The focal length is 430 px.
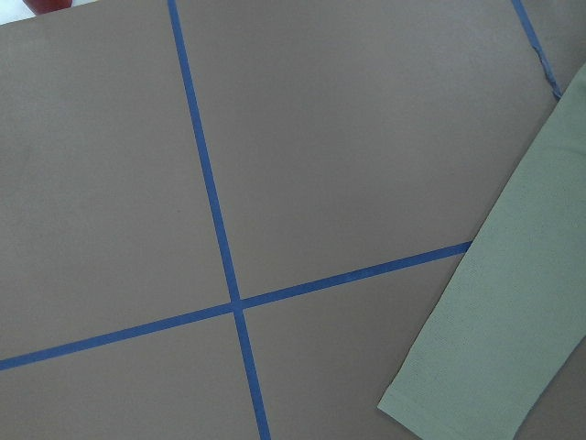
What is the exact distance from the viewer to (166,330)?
437 mm

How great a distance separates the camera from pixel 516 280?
436 millimetres

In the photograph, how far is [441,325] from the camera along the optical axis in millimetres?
428

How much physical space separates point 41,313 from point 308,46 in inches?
16.38

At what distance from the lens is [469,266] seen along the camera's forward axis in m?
0.44

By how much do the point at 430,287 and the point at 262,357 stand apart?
0.610ft

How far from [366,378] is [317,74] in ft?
1.10

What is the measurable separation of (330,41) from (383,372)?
37.2 cm

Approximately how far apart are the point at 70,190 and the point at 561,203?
53.3 centimetres

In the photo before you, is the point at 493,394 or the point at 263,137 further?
the point at 263,137

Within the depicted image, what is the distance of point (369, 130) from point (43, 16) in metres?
0.42

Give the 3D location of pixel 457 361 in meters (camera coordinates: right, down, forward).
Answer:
(0.162, 0.138, 0.421)

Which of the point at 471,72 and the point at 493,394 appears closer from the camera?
the point at 493,394

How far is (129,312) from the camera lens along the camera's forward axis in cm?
44.2

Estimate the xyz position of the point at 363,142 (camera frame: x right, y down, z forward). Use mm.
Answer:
(77, -89, 473)

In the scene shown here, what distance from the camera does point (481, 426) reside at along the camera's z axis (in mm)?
408

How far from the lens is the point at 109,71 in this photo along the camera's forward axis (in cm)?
50.1

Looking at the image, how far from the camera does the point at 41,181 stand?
0.47 m

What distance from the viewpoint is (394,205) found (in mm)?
456

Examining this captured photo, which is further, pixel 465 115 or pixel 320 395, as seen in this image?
pixel 465 115

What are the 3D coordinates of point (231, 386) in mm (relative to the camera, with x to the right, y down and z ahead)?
(-62, 163, 424)
